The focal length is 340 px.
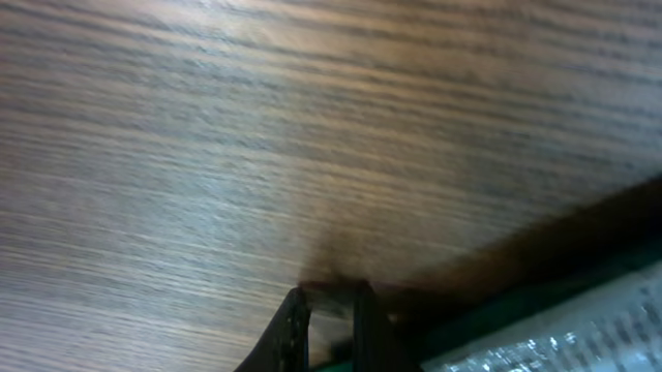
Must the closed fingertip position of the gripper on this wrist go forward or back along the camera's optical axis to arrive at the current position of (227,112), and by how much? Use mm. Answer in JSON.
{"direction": "back", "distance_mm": 19}

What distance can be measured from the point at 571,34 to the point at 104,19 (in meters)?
0.09

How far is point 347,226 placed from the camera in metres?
0.09

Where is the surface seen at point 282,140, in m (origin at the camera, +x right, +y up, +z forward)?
(-0.011, 0.011, 0.079)

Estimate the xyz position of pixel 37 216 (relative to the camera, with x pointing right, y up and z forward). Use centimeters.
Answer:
(-8.5, -0.9, 9.6)

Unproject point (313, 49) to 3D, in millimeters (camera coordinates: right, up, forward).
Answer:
(-4, 28, 69)

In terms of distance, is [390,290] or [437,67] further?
[390,290]

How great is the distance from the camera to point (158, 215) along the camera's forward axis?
92mm

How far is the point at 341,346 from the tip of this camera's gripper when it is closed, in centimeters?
2.2

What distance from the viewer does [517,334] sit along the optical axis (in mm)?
82

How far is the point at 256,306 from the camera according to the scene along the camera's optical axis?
104 millimetres

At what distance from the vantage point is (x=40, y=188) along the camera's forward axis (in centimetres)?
9.2

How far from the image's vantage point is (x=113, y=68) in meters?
0.07

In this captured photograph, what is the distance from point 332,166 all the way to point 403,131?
0.060 ft

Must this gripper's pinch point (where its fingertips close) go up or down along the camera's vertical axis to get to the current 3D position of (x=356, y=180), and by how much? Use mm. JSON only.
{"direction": "up", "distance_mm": 35}

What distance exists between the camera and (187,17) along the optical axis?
0.07 meters

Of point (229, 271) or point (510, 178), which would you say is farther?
point (229, 271)

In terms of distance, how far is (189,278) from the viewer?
101 mm

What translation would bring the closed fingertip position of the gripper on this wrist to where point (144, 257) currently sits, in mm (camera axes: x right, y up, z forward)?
(-55, 13, 4)

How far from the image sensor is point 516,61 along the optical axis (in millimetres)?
66

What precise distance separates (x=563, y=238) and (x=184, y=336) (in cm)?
11.9

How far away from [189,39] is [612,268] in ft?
0.36

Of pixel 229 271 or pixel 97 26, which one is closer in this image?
pixel 97 26

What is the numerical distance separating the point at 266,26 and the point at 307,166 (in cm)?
3.2

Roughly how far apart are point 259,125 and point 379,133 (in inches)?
1.08
